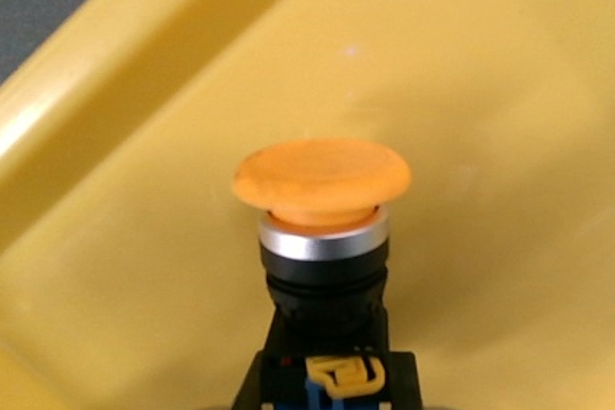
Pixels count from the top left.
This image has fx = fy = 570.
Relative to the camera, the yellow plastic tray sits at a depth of 15.3 cm.
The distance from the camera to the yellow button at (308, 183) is 11.0 cm.
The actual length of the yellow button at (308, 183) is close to 3.5 cm.
